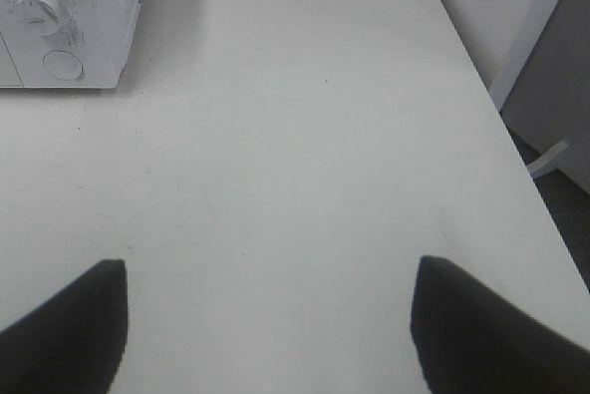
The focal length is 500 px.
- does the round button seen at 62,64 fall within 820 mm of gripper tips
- Yes.
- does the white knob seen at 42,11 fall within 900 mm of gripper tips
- Yes.
